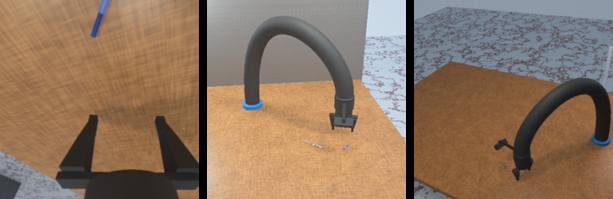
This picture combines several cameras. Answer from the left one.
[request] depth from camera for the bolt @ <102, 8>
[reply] 3.4 inches
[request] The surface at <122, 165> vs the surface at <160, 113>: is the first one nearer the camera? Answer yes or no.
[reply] no
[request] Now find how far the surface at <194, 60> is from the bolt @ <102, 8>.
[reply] 3.3 inches
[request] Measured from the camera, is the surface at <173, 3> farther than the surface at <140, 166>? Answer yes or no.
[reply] no
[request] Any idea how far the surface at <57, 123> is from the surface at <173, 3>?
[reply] 6.6 inches
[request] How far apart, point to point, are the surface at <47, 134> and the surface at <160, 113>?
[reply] 6.1 inches
